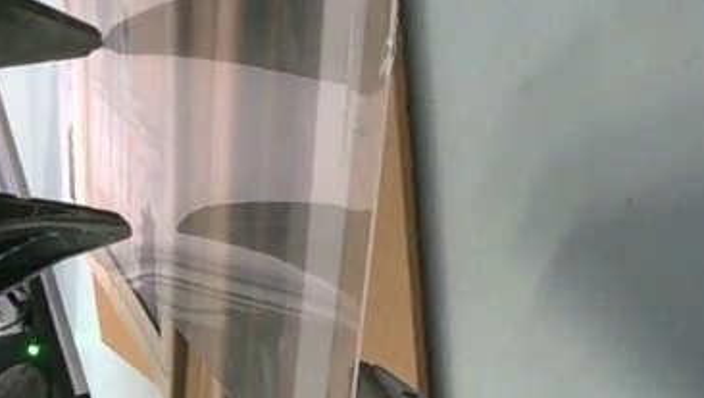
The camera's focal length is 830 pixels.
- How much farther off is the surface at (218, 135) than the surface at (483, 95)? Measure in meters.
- 0.102 m
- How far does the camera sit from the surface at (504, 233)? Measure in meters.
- 0.149 m
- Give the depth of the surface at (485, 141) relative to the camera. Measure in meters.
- 0.151 m
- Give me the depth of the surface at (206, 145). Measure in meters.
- 0.261 m
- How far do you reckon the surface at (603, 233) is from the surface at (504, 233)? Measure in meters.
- 0.022 m
